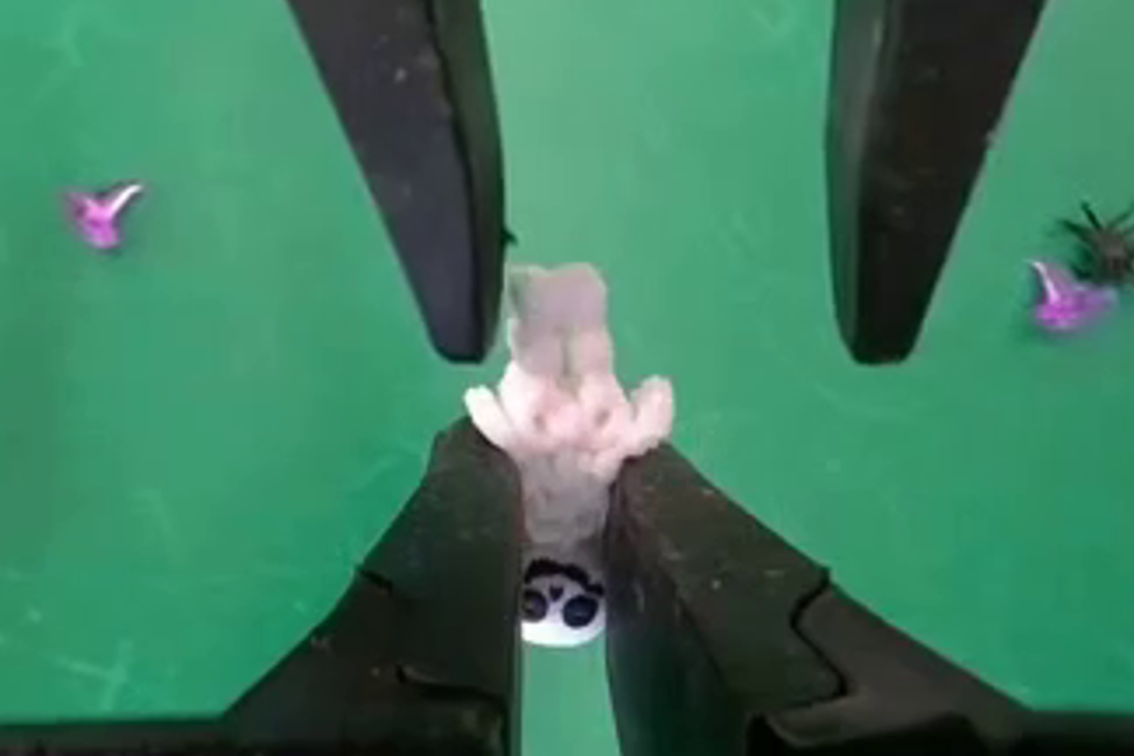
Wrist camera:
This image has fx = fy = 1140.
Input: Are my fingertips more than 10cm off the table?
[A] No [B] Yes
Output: B
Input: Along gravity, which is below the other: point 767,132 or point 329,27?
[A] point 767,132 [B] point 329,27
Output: A
